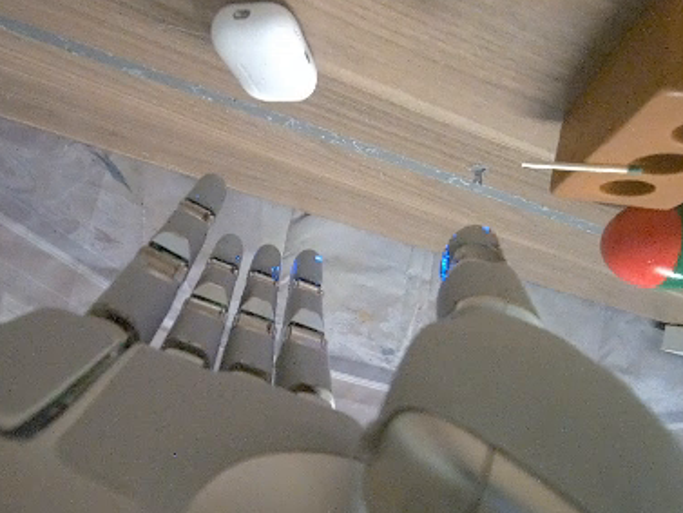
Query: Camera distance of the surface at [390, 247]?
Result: The distance between the lens and the surface at [390, 247] is 62.8 cm.
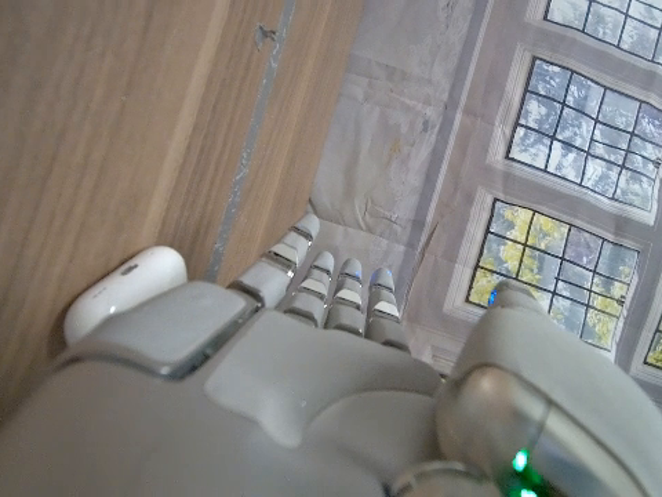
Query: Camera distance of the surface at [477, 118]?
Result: The distance between the lens and the surface at [477, 118] is 49.0 cm.
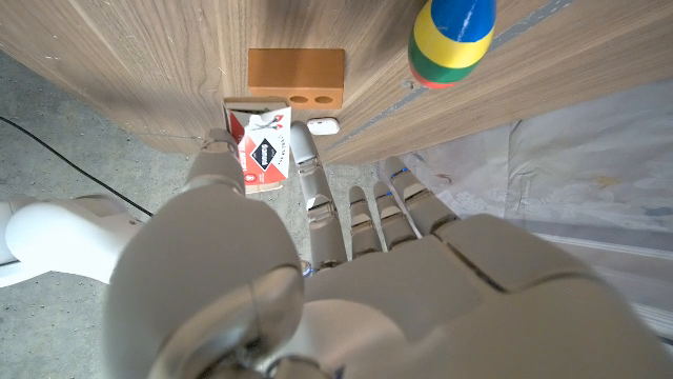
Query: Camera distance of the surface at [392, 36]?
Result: The distance between the lens and the surface at [392, 36] is 22.1 cm.
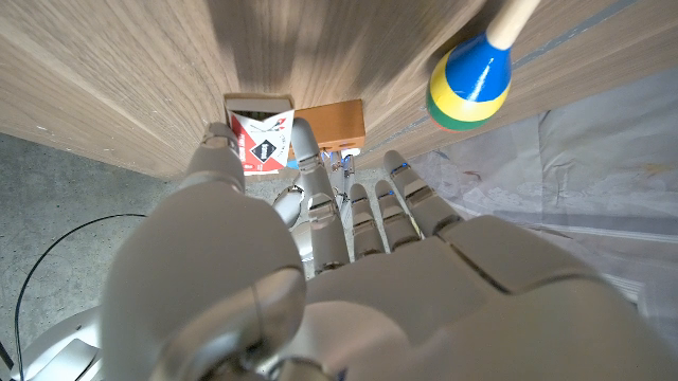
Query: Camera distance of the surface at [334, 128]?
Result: The distance between the lens and the surface at [334, 128] is 25.8 cm.
